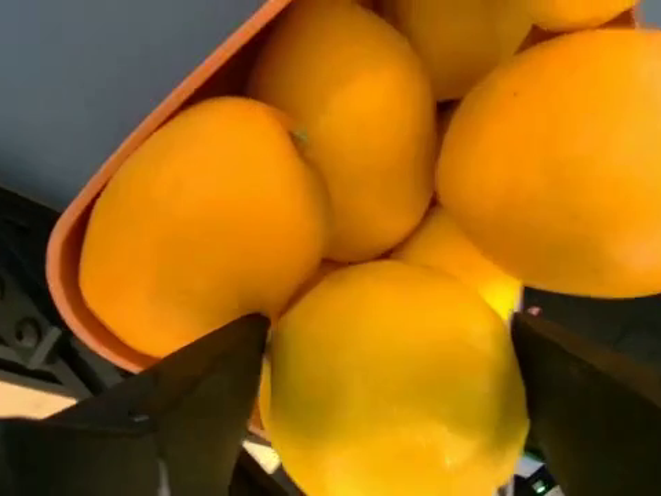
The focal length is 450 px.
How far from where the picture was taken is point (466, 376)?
3.32 inches

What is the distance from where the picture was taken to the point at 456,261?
12.8cm

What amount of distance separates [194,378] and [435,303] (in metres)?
0.047

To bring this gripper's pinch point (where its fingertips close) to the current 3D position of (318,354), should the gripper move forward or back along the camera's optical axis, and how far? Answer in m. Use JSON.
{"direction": "back", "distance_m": 0.021}

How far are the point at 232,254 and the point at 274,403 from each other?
3.5 cm

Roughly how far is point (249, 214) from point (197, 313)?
1.07 inches

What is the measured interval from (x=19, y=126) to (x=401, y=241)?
14.6 centimetres

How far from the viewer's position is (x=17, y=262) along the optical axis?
15.3 cm

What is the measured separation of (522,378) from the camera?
8.3 centimetres

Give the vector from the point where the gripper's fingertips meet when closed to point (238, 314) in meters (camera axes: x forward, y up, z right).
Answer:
(0.001, 0.004, -0.033)

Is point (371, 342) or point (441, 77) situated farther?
point (441, 77)

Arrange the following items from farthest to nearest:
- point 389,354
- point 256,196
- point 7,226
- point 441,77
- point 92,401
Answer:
point 7,226 → point 441,77 → point 256,196 → point 389,354 → point 92,401

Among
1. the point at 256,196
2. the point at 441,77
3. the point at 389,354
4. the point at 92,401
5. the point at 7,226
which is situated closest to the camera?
the point at 92,401

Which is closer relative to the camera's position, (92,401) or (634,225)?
(92,401)

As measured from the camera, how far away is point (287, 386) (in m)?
0.091

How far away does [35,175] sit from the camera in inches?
6.86

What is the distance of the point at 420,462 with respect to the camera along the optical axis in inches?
3.23

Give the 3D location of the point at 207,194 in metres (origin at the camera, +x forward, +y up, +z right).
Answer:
(0.103, 0.012, -0.028)

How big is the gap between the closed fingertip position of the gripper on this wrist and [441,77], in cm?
8.2

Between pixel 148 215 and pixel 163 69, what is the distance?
9.0 centimetres

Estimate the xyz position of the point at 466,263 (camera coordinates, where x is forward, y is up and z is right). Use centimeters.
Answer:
(12.8, -0.5, 3.9)

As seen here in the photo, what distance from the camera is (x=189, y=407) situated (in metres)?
0.066

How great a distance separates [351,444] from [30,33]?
16.7 centimetres

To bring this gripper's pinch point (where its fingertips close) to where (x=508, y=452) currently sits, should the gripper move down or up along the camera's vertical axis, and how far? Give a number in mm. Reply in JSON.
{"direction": "down", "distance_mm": 19}

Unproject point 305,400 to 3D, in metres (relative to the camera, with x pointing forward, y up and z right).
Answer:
(0.088, -0.030, -0.005)

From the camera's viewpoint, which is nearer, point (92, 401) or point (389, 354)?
point (92, 401)

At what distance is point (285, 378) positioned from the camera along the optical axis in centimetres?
9.2
